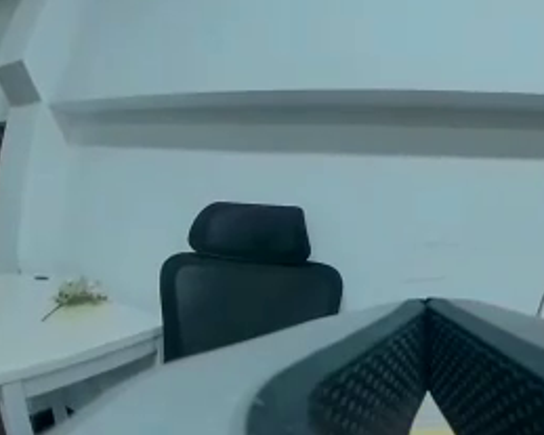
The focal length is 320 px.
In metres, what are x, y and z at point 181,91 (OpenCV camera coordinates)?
(-0.313, -0.392, 1.050)

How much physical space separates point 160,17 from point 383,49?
0.883m

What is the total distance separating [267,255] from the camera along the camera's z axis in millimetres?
960

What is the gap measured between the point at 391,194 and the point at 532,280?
495 millimetres

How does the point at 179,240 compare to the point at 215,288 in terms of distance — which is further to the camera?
the point at 179,240

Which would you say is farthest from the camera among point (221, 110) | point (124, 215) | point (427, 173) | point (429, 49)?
point (124, 215)

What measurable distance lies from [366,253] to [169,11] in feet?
3.689

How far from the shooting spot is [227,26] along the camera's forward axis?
0.991 m

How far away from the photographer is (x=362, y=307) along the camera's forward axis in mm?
925

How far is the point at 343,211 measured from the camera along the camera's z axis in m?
0.952

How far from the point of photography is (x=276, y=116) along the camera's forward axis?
1058 millimetres

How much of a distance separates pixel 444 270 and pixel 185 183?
912 millimetres

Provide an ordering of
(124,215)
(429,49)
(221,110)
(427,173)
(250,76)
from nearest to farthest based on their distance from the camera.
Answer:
(429,49)
(427,173)
(250,76)
(221,110)
(124,215)

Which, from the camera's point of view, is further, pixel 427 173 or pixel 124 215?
pixel 124 215

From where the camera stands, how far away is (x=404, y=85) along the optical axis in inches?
28.74

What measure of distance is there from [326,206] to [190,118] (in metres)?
0.623

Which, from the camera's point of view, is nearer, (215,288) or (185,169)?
(215,288)

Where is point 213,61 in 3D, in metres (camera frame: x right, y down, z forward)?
(-0.216, -0.482, 1.003)

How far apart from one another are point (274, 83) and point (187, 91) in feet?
1.017

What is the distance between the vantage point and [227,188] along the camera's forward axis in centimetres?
112.8

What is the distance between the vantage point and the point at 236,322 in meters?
0.936

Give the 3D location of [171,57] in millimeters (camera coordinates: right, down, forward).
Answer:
(-383, -527, 1088)

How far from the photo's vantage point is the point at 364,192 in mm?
923
